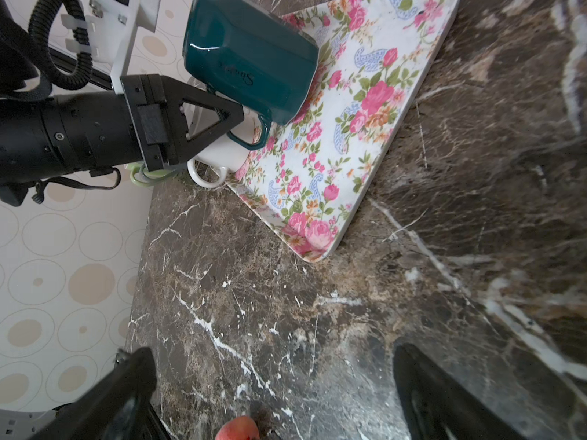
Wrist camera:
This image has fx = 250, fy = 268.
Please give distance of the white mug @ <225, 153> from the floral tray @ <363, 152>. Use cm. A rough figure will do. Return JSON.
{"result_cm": 19}
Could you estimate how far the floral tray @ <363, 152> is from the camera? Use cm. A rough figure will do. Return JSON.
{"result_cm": 20}
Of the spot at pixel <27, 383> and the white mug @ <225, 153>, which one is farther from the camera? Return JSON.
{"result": "spot at pixel <27, 383>"}
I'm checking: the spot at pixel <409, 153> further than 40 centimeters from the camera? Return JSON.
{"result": false}
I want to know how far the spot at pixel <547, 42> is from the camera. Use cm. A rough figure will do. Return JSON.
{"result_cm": 14}
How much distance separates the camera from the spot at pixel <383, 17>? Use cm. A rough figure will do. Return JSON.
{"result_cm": 22}
